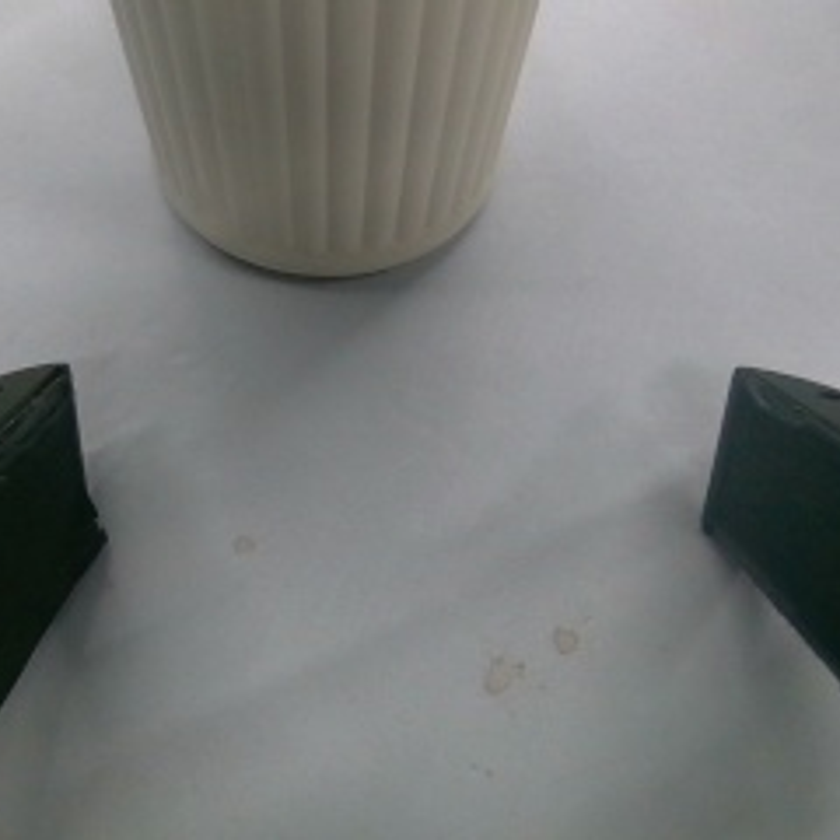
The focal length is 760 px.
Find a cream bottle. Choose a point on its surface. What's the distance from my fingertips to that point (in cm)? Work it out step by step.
Where the fingertips would meet: at (418, 434), depth ≈ 11.2 cm
Cream bottle: at (323, 120), depth ≈ 9.0 cm
Forward = object depth - fingertip depth = 9.0 - 11.2 = -2.2 cm
Right of the fingertips ≈ -1.3 cm
Down from the fingertips ≈ -3.8 cm
Total distance = sqrt(forward^2 + right^2 + down^2) = sqrt((-2.2)^2 + (-1.3)^2 + (-3.8)^2) = 4.6 cm
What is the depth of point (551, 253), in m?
0.121
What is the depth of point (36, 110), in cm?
13.2
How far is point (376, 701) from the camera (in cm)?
9.3
